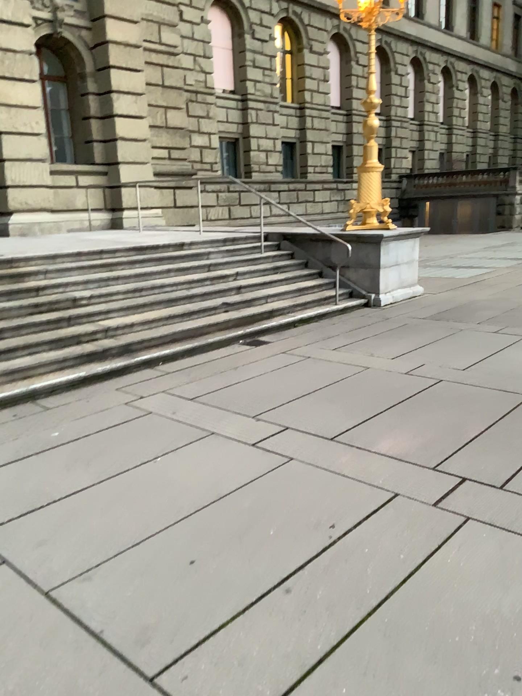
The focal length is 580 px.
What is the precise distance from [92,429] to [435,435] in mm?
2491

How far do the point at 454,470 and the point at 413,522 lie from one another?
2.26 feet

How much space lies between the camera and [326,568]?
255cm

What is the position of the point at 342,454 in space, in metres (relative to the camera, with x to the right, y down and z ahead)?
(0.54, 0.74, 3.74)

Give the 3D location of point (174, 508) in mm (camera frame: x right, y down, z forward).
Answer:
(-466, 913, 3135)

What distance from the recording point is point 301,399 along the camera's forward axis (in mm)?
4809

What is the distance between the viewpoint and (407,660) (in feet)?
6.61

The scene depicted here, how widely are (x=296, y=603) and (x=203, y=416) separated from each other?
234 cm

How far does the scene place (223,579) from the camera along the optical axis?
250cm

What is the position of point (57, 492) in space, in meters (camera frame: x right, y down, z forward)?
(-1.19, 0.89, 3.38)

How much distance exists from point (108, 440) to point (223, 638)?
7.26 ft

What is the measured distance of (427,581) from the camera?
2.42 m

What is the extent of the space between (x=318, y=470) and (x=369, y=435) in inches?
26.1

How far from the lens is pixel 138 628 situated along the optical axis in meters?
2.23

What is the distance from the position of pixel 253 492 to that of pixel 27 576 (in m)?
1.23

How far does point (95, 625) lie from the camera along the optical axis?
7.41 feet

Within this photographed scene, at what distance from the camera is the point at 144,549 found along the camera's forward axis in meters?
2.75

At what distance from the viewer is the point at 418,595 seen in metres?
2.35
